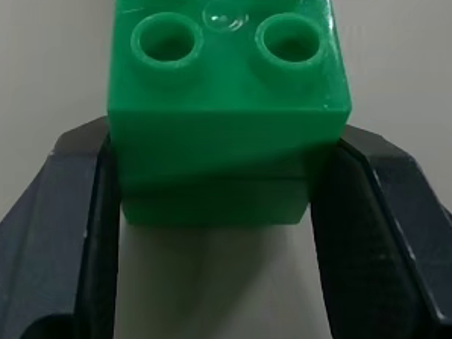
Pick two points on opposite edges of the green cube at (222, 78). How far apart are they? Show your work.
Physical size ≈ 3.2 cm
Opposite edges: (110, 77), (346, 80)
Size in pixels = √((346 − 110)² + (80 − 77)²) = 236 px
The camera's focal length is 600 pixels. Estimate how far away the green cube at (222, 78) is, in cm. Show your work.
Depth = focal length × physical size / size in pixels = 600 × 3.2 / 236 = 8.1 cm
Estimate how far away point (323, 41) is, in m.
0.080
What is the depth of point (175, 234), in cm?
10.1
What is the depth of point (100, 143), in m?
0.084
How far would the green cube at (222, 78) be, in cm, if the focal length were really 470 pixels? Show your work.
Depth = focal length × physical size / size in pixels = 470 × 3.2 / 236 = 6.4 cm
